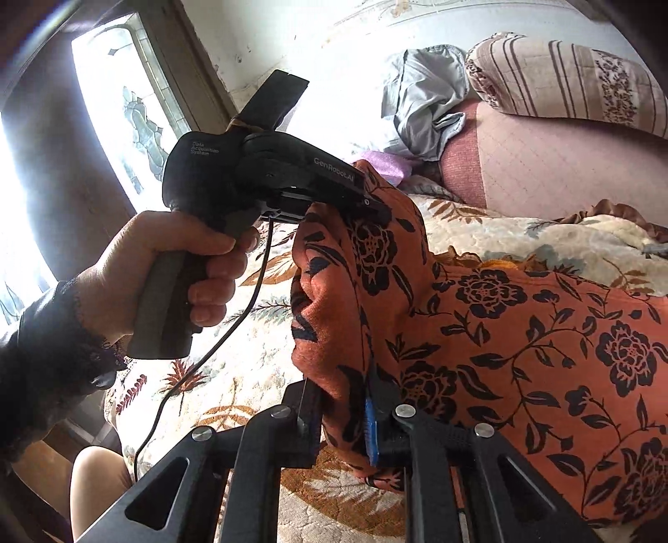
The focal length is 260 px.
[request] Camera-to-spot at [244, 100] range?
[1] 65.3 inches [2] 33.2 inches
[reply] 2
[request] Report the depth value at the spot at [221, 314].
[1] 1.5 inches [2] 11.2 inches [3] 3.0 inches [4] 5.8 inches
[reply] 4
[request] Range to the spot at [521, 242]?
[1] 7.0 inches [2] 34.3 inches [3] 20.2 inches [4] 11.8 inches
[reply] 4
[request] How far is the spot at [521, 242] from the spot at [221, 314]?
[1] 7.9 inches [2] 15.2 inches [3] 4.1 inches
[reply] 2
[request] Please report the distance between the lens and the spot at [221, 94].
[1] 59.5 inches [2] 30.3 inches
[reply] 2
